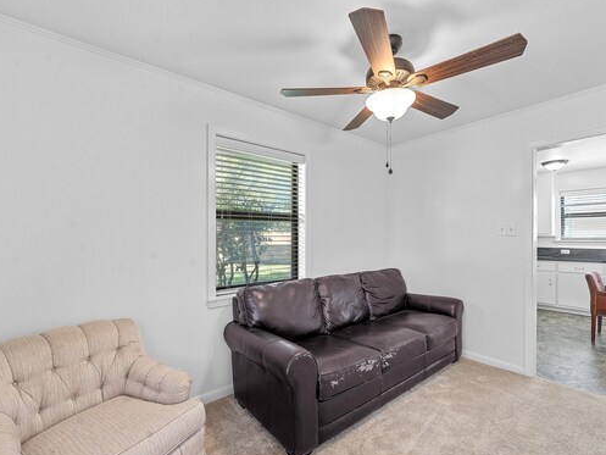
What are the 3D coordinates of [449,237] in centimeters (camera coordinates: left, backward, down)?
(-168, -340, 12)

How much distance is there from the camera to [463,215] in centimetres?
327

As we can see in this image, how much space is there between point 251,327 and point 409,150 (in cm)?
287

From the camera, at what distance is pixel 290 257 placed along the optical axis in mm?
3094

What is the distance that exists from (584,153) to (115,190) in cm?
571

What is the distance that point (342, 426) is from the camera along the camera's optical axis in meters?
1.91

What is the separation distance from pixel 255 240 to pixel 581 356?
3.65 m

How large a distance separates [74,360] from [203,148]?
1608mm

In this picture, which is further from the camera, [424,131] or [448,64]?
[424,131]

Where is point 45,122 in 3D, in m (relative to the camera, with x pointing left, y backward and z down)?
(1.50, -1.86, -0.61)

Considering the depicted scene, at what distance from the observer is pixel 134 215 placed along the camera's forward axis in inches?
84.0

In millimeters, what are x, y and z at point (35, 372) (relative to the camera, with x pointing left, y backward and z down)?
(1289, -1514, 706)

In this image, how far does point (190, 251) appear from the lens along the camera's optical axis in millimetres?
2369

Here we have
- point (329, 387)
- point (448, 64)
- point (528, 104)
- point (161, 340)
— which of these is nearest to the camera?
point (448, 64)

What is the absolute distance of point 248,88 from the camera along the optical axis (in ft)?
8.24

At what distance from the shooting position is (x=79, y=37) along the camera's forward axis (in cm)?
192

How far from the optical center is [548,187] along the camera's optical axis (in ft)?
17.6

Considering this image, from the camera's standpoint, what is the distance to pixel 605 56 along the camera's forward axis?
1.98 m

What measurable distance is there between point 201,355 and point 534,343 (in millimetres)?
3014

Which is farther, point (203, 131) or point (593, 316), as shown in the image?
point (593, 316)

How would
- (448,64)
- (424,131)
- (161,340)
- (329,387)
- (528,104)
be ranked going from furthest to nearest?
(424,131), (528,104), (161,340), (329,387), (448,64)

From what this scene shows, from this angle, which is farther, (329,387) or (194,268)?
(194,268)

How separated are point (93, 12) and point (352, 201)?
2.70 m
